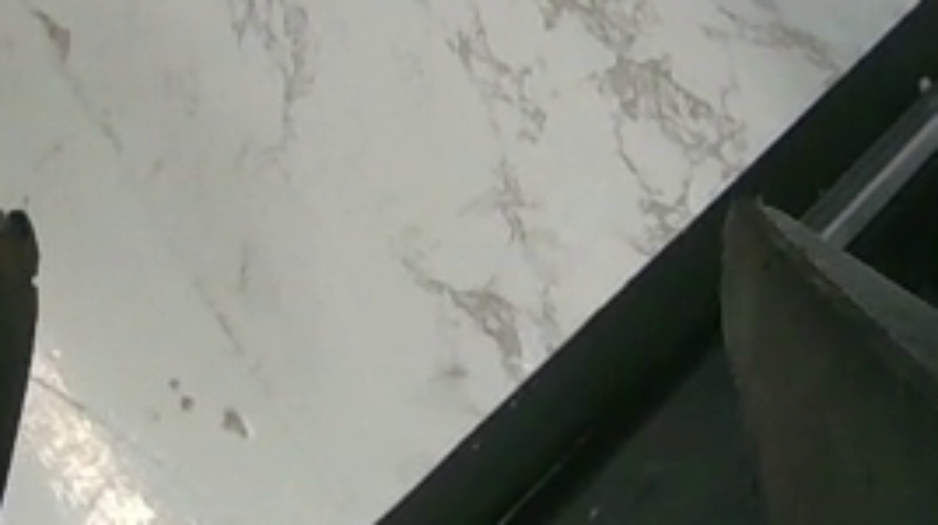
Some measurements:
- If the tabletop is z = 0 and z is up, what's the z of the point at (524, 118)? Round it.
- 0 cm
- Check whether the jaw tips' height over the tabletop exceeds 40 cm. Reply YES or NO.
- NO
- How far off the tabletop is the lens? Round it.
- 34 cm
